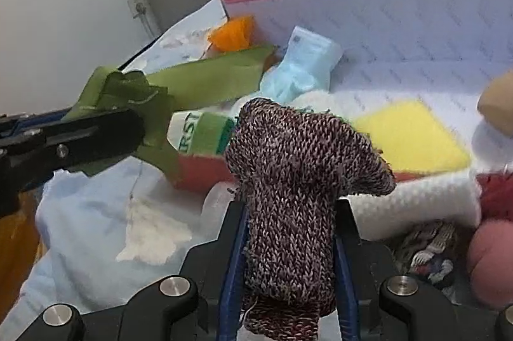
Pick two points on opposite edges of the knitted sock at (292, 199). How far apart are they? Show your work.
Physical size ≈ 5.3 cm
Edges: (247, 291), (333, 116)
Apparent size = √((333 - 247)² + (291 - 116)²) = 195 px
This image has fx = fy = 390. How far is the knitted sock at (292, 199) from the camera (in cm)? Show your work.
Distance from the camera = focal length · physical size / apparent size = 390 · 5.3 / 195 = 10.6 cm
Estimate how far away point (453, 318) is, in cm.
6.6
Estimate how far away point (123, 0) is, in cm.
150.5
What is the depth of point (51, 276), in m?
0.250
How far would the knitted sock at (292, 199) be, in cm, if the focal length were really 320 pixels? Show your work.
Distance from the camera = focal length · physical size / apparent size = 320 · 5.3 / 195 = 8.7 cm
